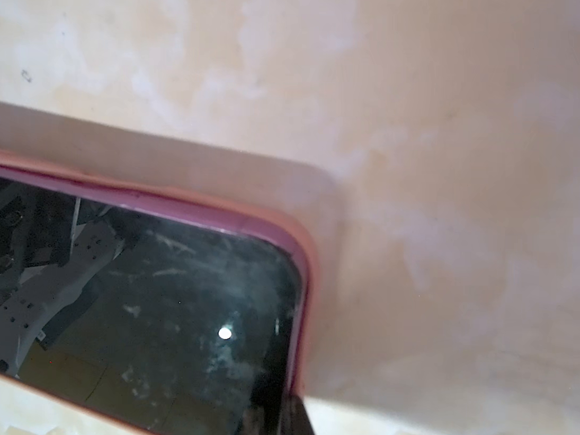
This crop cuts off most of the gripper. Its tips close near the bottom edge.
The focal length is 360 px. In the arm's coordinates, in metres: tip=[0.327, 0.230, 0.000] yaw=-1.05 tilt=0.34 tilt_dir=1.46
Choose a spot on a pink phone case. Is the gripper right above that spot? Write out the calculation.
Pink phone case: at (177, 205)
Where the gripper would land: (270, 404)
Error right in the image ~ -0.021 m
Error up in the image ~ 0.054 m
Image right, in the arm's axes = (cos(yaw), sin(yaw)) = (cos(-1.05), sin(-1.05)) = (0.498, -0.867)
Image up, in the arm's axes = (-sin(yaw), cos(yaw)) = (0.867, 0.498)
Move = error right * image right + error up * image up = -0.021 * (0.498, -0.867) + 0.054 * (0.867, 0.498) = (0.036, 0.045) m
Goal = tip + move = (0.327, 0.230) + (0.036, 0.045) = (0.363, 0.275) m
Length of the move = sqrt(0.036**2 + 0.045**2) = 0.058 m
Lined up (within 0.02 m)? 0.058 >= 0.02, so no
